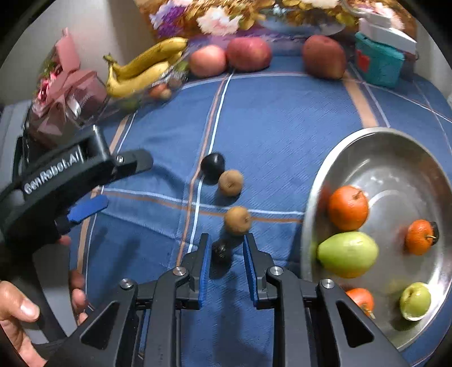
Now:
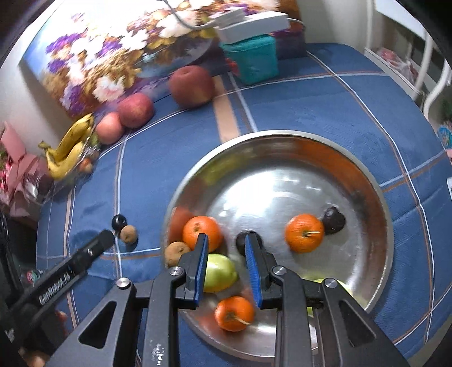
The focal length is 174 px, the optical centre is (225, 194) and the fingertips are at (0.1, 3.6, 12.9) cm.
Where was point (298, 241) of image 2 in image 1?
[419, 241]
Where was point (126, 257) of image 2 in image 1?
[209, 213]
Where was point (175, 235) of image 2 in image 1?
[322, 202]
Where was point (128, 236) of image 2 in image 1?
[234, 185]
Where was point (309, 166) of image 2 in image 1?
[422, 181]
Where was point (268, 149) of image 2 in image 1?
[399, 150]
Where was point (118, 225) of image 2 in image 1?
[215, 166]
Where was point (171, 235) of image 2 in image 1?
[320, 200]
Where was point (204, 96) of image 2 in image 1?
[338, 72]
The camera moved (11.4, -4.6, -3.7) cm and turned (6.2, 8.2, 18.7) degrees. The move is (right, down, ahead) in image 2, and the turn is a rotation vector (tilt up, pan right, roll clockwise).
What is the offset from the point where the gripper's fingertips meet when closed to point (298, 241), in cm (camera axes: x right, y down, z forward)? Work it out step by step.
In image 1: (419, 241)
Lens distortion: too large to triangulate
Estimated depth ≈ 13.8 cm
Right of the camera ≈ 6.4 cm
Down from the camera ≈ 4.1 cm
Offset = (right, down, depth) − fingertips = (6.4, 4.1, 13.8) − (0.1, 3.6, 12.9) = (6.3, 0.5, 0.9) cm
Between the fingers? no
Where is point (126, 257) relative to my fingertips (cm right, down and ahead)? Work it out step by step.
In image 1: (209, 213)
Lens distortion: too large to triangulate
Estimated depth ≈ 21.0 cm
Right of the camera ≈ -14.3 cm
Down from the camera ≈ 9.2 cm
Offset = (right, down, depth) − fingertips = (-14.3, 9.2, 21.0) − (0.1, 3.6, 12.9) = (-14.4, 5.6, 8.1) cm
Between the fingers? no
